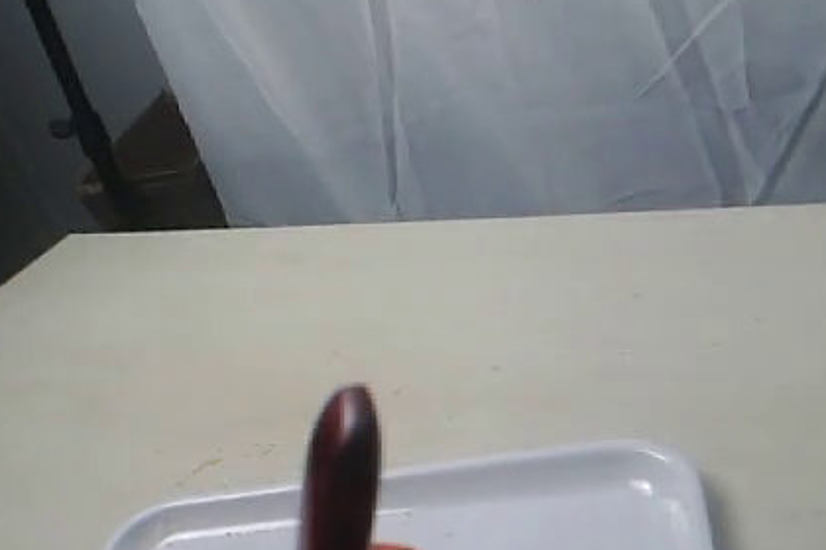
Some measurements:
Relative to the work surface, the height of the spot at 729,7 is 0.063 meters.
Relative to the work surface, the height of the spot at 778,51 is 0.032 meters.
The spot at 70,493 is 0.000 meters above the work surface.
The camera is 0.272 meters above the work surface.
